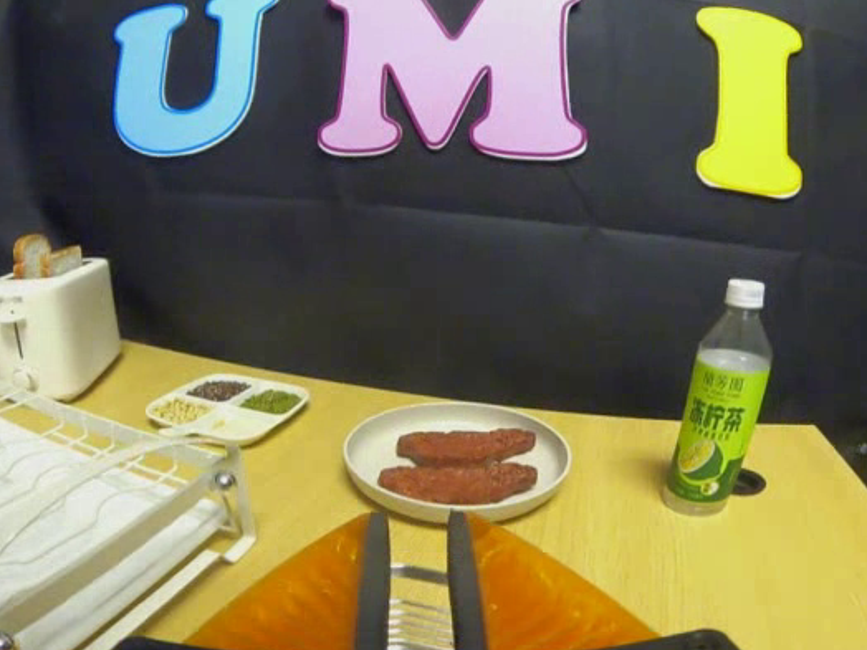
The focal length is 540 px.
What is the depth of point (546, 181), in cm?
63.5
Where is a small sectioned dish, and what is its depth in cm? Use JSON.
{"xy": [225, 407], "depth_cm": 54.0}
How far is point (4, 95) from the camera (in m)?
0.78
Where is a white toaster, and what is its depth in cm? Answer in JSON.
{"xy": [45, 325], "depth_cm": 50.0}
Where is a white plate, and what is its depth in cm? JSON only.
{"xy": [376, 452], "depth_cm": 47.2}
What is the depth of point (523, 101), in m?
0.62
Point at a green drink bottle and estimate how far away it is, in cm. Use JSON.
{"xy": [718, 407], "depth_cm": 34.5}
